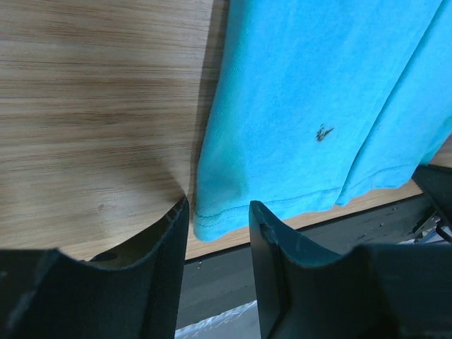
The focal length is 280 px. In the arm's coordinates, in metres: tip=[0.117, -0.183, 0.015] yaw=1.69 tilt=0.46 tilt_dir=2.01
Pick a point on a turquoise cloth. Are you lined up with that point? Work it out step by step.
Turquoise cloth: pixel (333, 100)
Spot straight below the gripper: (218, 202)
Offset right in the image ≈ 0.065 m
Offset up in the image ≈ 0.046 m
Image right, in the arm's axes = (cos(yaw), sin(yaw)) = (cos(1.69), sin(1.69)) = (-0.119, 0.993)
Image up, in the arm's axes = (-sin(yaw), cos(yaw)) = (-0.993, -0.119)
Move = offset right × image right + offset up × image up = 0.065 × (-0.119, 0.993) + 0.046 × (-0.993, -0.119) = (-0.053, 0.059) m
New position = tip + move = (0.117, -0.183) + (-0.053, 0.059) = (0.064, -0.124) m
Length of the move = √((-0.053)² + 0.059²) = 0.079 m
Lined up (within 0.02 m)? 0.079 ≥ 0.02, so no
